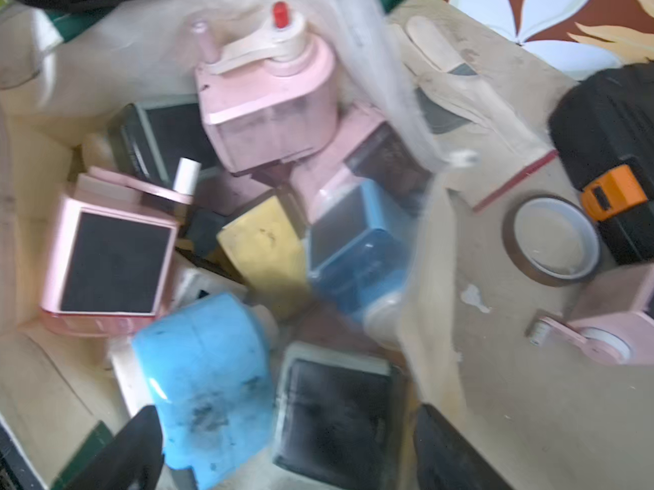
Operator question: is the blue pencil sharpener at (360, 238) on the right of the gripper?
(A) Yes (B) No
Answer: A
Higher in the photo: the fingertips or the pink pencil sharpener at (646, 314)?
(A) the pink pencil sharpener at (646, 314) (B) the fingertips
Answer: A
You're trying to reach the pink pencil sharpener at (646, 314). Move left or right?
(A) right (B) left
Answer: A
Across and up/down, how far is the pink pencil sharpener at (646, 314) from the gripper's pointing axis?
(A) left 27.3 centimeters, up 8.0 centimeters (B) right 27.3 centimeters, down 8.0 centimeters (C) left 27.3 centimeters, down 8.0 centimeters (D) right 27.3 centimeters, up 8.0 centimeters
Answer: B
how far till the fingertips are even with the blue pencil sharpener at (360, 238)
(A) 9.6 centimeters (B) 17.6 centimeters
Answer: A
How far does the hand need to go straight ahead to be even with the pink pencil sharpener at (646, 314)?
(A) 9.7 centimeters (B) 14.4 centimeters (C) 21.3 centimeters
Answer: B
